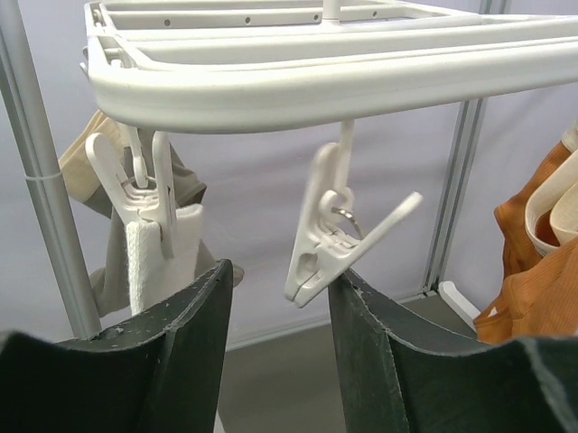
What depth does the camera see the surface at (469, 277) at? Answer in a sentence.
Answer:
I'd estimate 27.5 in.
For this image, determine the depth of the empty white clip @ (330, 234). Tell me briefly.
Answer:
Roughly 4.4 in.
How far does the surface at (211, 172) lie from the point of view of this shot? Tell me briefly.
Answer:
Approximately 21.2 in.
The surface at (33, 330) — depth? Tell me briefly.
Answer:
Estimated at 22.0 in.
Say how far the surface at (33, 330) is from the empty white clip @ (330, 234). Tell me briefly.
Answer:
Around 25.1 in, point to point.
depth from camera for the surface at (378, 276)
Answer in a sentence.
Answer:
It's roughly 28.9 in from the lens.
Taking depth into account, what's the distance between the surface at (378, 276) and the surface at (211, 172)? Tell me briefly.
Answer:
roughly 16.1 in
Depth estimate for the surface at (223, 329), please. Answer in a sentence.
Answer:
It's roughly 4.8 in from the lens.
